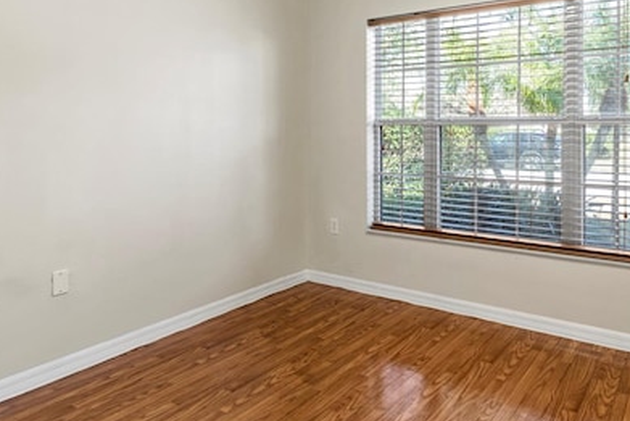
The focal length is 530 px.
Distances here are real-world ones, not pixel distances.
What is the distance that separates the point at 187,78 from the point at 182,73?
45 mm

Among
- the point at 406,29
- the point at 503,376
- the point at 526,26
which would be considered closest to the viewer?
the point at 503,376

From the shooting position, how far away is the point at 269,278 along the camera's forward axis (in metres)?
3.98

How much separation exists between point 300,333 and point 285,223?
42.3 inches

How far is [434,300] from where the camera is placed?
363cm

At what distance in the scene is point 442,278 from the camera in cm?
358

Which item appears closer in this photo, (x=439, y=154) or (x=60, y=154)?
(x=60, y=154)

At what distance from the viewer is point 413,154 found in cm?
373

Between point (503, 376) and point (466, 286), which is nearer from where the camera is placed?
point (503, 376)

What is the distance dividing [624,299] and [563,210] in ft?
1.92

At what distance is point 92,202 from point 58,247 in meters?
0.28

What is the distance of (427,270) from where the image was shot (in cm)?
365

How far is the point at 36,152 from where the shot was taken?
258 cm

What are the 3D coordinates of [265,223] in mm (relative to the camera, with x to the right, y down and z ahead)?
(-356, 88, 3903)

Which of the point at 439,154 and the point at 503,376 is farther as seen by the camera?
the point at 439,154

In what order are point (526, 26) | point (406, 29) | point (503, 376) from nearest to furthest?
1. point (503, 376)
2. point (526, 26)
3. point (406, 29)

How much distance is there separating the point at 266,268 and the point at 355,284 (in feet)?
2.24

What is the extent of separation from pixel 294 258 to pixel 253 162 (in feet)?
2.89

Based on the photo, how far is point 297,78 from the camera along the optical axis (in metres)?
4.05

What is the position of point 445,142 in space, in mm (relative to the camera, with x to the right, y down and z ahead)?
(907, -470, 3559)

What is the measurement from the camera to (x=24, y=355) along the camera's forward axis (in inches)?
104

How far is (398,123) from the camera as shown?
376cm

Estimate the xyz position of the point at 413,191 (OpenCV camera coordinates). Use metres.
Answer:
(0.72, -0.14, 3.77)
